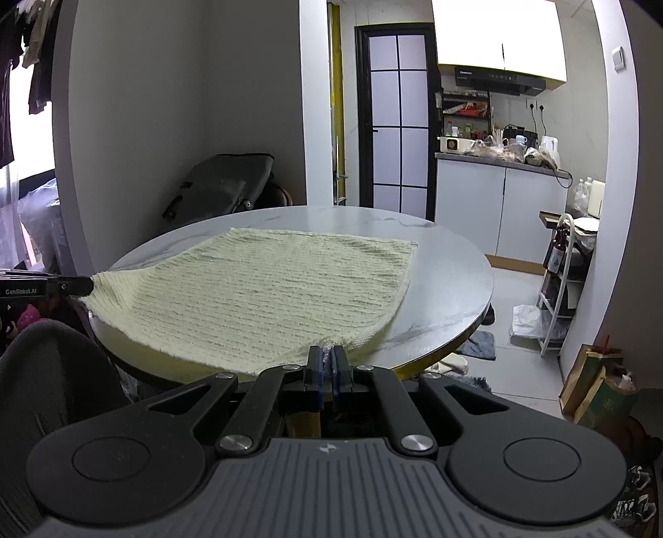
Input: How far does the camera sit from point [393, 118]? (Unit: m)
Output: It's 2.391 m away.
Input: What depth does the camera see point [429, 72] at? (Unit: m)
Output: 2.059 m or so.
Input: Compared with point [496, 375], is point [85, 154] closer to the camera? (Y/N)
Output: Y
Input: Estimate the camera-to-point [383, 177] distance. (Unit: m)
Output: It's about 2.667 m away.
